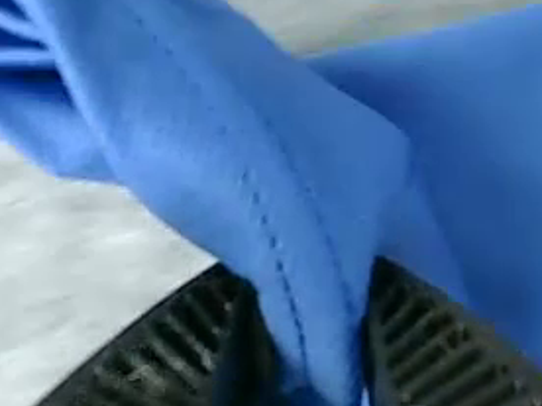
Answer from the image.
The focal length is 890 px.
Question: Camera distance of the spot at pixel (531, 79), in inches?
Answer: 7.6 in

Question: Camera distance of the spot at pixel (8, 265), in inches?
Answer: 9.6 in

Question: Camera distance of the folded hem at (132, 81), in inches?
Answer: 4.6 in

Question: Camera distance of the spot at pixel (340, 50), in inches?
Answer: 8.1 in

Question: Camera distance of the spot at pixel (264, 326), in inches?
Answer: 4.8 in

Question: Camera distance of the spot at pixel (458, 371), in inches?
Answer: 4.0 in

